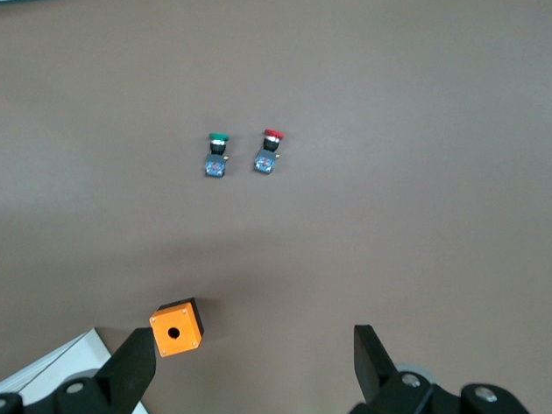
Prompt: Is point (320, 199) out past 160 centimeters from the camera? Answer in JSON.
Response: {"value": false}

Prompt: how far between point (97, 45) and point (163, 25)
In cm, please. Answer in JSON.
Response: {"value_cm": 13.0}

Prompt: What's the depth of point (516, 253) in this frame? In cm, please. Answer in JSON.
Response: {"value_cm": 68.4}

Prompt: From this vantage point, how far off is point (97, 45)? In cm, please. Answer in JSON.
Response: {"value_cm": 63.9}

